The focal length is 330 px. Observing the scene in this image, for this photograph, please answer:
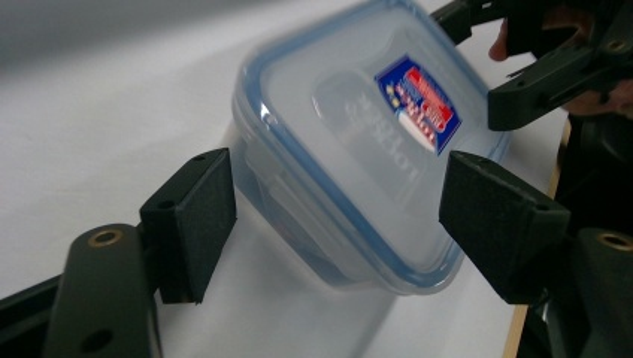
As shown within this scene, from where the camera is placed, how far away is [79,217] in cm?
10.0

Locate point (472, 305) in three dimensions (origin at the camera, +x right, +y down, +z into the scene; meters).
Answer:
(0.083, 0.067, 0.172)

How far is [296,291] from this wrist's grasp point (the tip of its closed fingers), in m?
0.048

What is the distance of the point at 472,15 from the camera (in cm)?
19.4

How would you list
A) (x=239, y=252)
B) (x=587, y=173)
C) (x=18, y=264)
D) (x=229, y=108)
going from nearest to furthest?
(x=18, y=264)
(x=239, y=252)
(x=229, y=108)
(x=587, y=173)

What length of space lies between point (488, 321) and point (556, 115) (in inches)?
11.29

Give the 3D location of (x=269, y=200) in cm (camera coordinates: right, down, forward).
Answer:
(-1.8, 0.8, 12.3)

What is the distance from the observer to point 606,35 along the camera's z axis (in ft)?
0.448

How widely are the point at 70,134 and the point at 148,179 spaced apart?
0.092 ft

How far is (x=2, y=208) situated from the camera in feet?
0.302

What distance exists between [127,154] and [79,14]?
0.202ft

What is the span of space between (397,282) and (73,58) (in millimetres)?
137

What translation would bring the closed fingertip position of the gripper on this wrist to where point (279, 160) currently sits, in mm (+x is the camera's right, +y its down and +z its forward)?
(-20, -7, -23)

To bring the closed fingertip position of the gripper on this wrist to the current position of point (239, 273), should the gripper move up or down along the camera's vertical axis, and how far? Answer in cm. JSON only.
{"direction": "down", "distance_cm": 3.3}

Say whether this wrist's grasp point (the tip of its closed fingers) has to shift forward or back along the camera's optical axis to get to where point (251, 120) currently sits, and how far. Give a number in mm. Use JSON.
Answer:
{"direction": "back", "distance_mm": 24}

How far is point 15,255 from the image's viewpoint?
3.53 inches

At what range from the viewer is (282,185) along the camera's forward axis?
9.2cm

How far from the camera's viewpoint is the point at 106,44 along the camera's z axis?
12.6cm

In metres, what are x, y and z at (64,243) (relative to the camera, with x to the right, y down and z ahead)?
(-0.075, 0.019, 0.096)

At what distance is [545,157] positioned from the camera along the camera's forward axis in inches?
11.85

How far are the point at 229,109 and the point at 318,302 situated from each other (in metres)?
0.090

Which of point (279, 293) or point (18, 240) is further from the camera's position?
point (279, 293)

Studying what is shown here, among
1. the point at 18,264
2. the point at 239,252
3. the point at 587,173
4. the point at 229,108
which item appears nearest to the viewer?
the point at 18,264

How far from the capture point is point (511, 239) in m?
0.067

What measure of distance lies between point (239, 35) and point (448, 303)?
171 mm

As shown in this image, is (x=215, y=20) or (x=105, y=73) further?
(x=215, y=20)

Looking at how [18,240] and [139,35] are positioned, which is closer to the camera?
[18,240]
